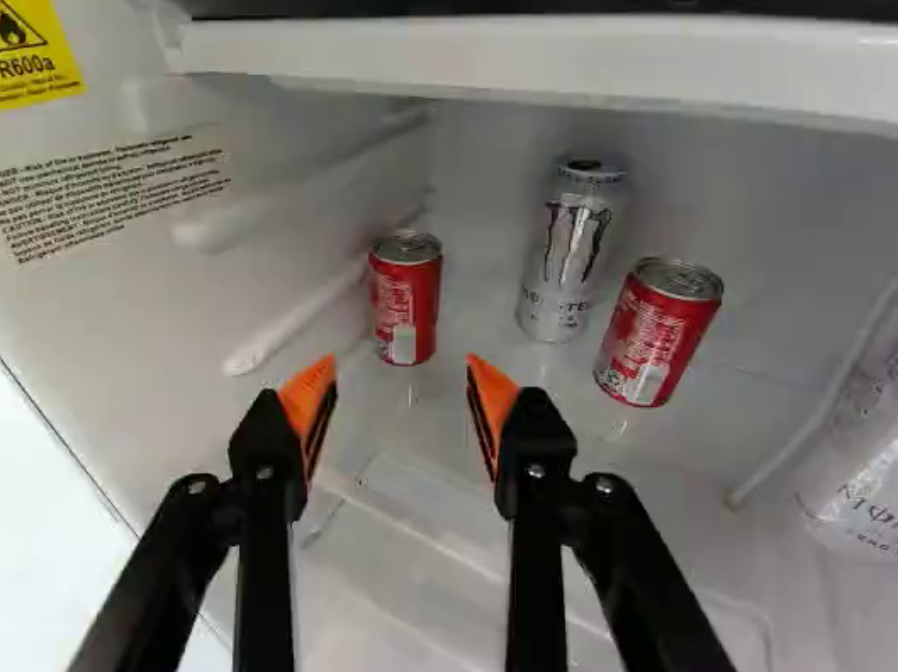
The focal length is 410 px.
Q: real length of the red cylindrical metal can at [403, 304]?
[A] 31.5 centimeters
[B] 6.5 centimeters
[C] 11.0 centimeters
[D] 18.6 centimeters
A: [C]
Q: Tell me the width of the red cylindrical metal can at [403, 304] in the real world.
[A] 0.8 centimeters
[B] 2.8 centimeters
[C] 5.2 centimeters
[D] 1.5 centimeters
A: [C]
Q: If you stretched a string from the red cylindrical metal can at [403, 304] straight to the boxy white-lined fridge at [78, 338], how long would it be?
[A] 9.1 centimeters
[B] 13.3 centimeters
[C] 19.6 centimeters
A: [C]
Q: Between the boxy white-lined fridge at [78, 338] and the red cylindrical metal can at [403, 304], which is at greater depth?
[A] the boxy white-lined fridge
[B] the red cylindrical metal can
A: [B]
